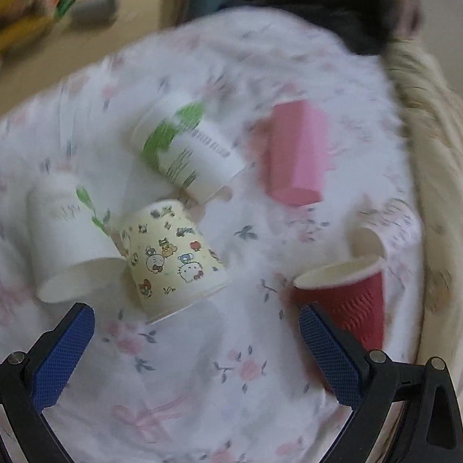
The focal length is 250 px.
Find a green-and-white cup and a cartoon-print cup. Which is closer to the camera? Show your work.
Green-and-white cup: pixel (192, 151), depth: about 18.2 cm
Cartoon-print cup: pixel (173, 258), depth: about 15.4 cm
Depths: 15.4 < 18.2
Closer: cartoon-print cup
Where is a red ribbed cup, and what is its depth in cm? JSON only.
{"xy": [353, 297], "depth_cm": 15.7}
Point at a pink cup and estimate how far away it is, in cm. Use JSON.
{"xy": [297, 159], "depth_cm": 20.9}
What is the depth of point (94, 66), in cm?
25.1
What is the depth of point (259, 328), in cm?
21.2
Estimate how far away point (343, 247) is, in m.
0.25
